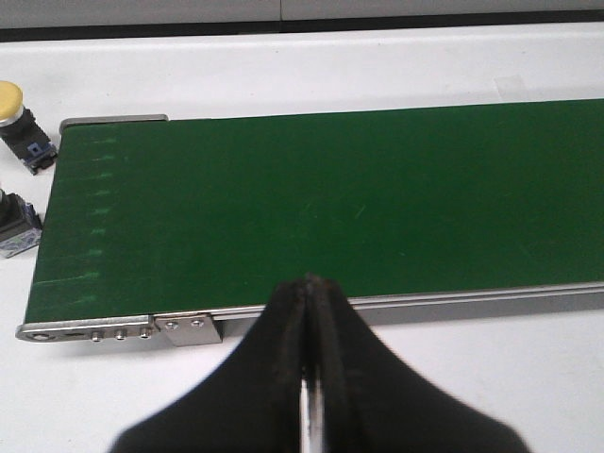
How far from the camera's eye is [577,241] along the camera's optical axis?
0.311 meters

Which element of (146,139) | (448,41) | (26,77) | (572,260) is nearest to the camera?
(572,260)

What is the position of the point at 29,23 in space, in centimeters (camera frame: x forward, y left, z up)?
(47.0, 27.5, 18.4)

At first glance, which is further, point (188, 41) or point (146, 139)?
point (188, 41)

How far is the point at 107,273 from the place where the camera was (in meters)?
0.293

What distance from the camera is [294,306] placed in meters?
0.102

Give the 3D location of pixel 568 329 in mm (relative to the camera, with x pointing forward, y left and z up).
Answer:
(353, -201, -94)

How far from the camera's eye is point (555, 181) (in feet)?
1.095

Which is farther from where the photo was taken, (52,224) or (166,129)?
(166,129)

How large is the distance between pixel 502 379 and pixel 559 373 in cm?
4.2

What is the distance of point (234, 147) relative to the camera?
0.342 m

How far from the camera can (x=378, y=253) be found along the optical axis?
0.304 m

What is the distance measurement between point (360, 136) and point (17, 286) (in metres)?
0.286

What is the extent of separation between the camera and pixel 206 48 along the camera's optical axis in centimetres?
48.1

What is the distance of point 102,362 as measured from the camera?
0.332 metres

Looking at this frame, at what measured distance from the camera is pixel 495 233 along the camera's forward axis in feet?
1.025

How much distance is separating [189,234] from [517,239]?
0.219 m

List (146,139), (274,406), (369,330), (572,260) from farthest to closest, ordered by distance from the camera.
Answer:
(146,139) → (572,260) → (369,330) → (274,406)

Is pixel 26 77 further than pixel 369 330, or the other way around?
pixel 26 77

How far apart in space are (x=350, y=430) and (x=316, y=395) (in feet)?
0.117

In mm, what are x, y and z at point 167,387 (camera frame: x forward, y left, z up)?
(326, 95, -127)

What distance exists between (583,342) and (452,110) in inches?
7.85

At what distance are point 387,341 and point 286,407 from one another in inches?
11.51
